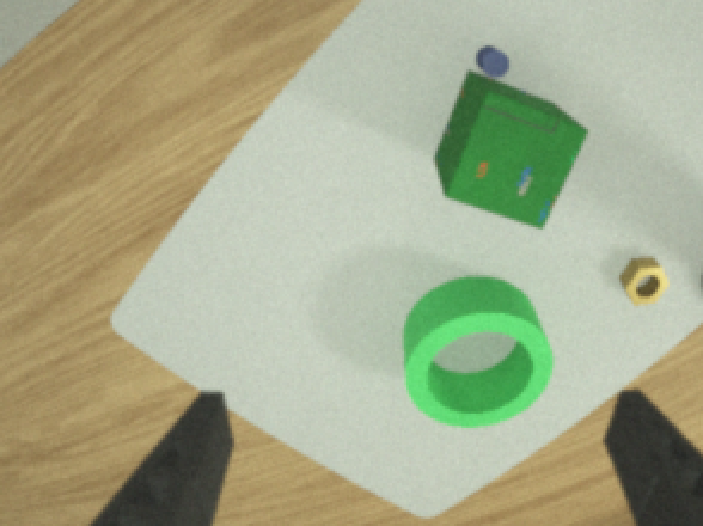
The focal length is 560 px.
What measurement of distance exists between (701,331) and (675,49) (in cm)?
24.5

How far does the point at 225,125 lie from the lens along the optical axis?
35.0 centimetres

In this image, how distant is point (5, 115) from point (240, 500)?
1.382ft

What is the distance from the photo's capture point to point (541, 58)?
0.318m

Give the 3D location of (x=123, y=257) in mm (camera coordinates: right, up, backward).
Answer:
(-173, 4, -401)

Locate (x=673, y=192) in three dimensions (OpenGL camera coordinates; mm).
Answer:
(232, 50, -355)

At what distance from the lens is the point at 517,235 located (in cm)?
37.8

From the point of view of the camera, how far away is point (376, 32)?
0.317 meters

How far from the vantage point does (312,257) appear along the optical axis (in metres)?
0.393

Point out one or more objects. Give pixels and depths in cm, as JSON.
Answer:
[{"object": "nut", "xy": [649, 285], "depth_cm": 38.8}, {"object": "box", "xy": [508, 151], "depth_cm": 28.0}, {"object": "cap", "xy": [493, 60], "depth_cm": 29.9}]

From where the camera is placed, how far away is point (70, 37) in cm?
32.2

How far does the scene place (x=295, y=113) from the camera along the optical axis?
34.4cm

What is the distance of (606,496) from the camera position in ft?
1.712
